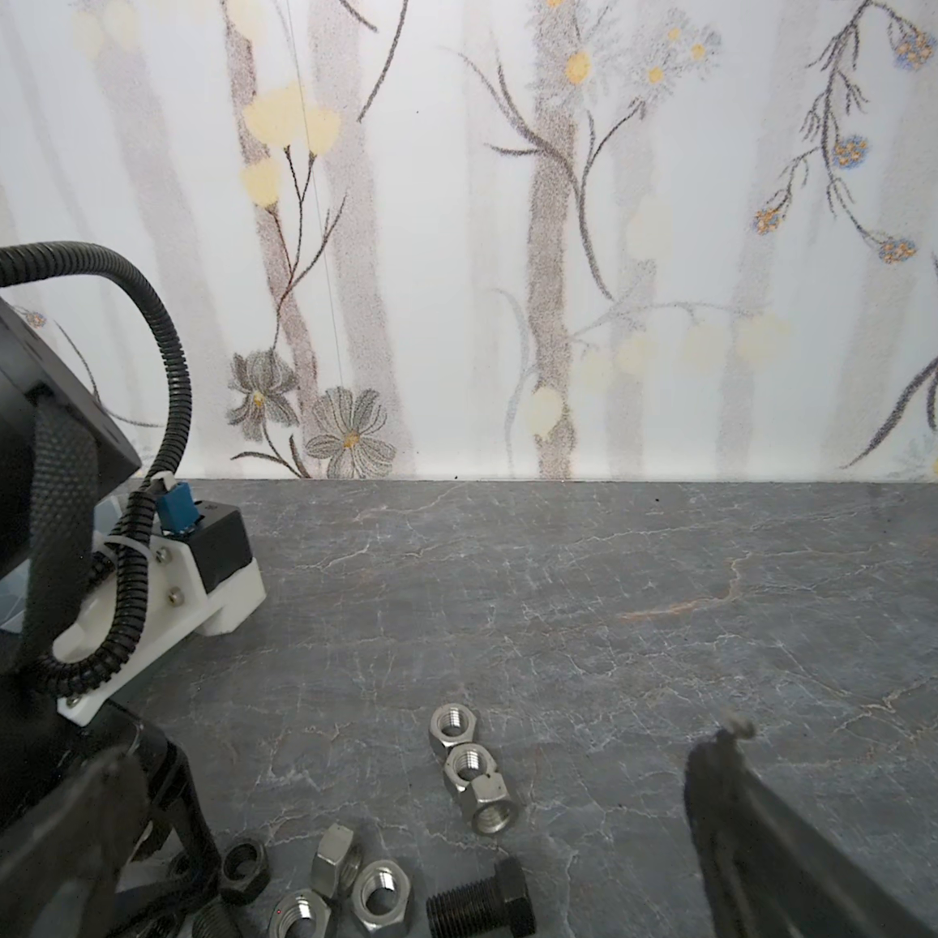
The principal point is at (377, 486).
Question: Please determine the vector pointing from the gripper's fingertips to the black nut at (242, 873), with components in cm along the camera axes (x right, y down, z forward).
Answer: -7.1, 11.7, 15.1

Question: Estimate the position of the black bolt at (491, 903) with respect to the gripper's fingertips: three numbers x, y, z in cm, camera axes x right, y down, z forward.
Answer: 3.6, 10.8, 12.1

